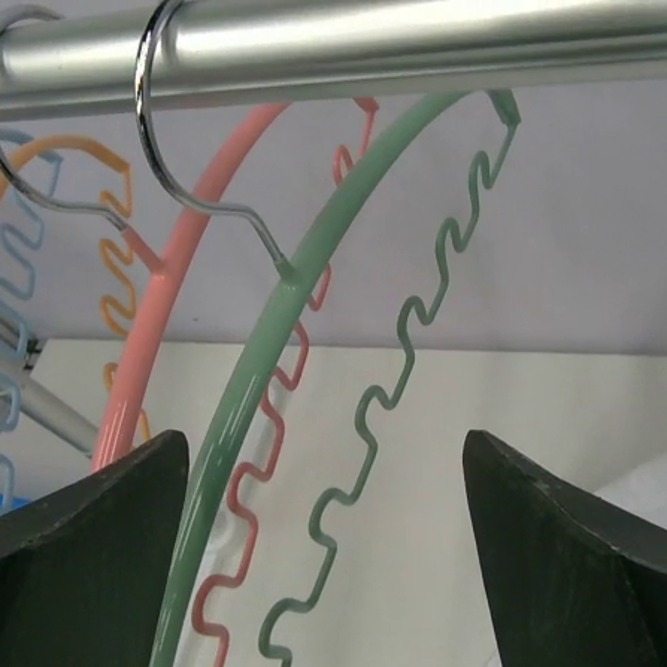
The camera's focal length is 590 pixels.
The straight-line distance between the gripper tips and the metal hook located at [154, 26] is ten centimetres.
